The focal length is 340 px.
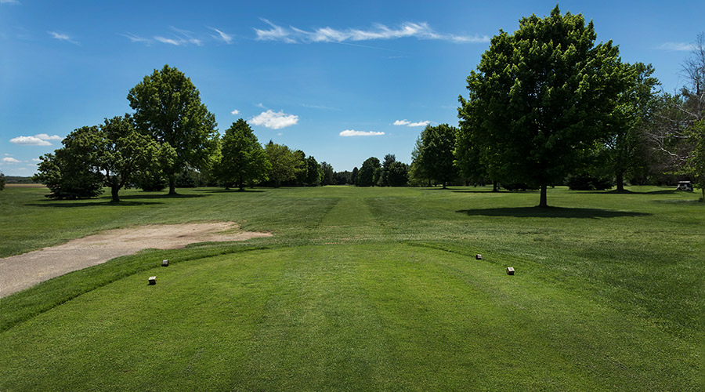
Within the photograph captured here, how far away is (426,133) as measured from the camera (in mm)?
79438

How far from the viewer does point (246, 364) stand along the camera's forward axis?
3.95m

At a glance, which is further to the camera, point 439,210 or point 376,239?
point 439,210

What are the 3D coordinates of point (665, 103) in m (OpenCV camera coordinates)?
(35.64, -10.48, 38.75)

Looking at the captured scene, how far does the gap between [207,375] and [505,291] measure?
17.3 feet

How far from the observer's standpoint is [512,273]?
7.76 metres

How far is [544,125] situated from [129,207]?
3573cm

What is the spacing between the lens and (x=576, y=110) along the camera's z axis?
23.2m

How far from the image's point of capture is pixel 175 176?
169 feet

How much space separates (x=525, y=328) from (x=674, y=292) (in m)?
4.30

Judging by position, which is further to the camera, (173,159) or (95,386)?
(173,159)

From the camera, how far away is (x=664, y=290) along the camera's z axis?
6863 millimetres

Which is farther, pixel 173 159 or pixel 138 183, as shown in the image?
pixel 173 159

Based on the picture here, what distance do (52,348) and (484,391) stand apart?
5.38 m

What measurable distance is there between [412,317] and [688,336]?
3.92 metres

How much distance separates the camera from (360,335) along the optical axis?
4598mm

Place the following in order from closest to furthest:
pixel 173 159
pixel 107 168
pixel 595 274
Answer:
pixel 595 274 < pixel 107 168 < pixel 173 159

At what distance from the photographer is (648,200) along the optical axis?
32.2m

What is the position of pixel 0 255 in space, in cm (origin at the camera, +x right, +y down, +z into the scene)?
(-1180, 198, 1141)

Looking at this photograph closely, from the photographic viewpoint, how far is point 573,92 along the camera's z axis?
23578 millimetres

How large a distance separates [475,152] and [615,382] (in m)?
31.7

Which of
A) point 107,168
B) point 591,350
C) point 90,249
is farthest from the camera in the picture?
point 107,168

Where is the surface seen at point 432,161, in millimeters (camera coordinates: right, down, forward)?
(17845, -7747, 75625)
